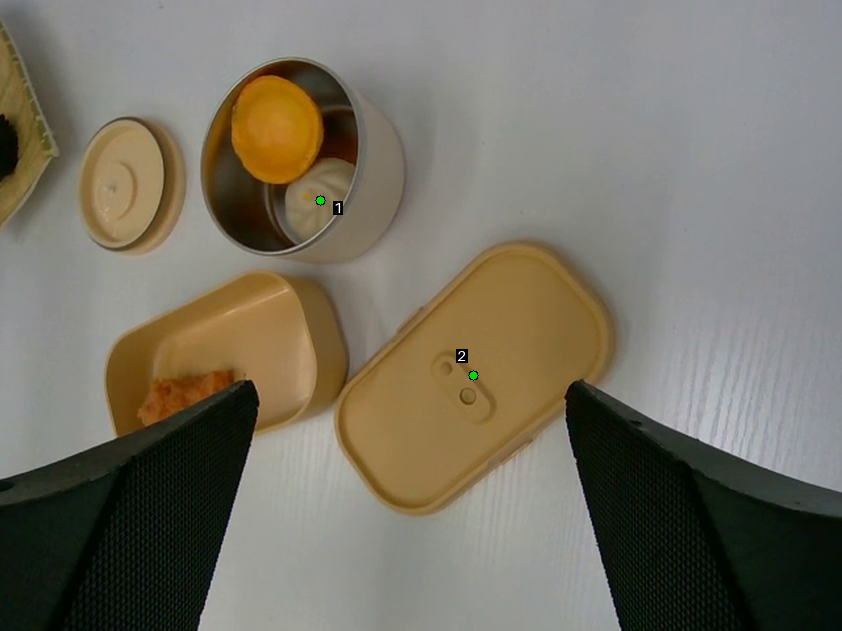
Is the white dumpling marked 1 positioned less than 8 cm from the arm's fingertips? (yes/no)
No
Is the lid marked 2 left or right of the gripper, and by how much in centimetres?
3.6 cm to the right
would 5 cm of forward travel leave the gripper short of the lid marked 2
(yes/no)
Yes
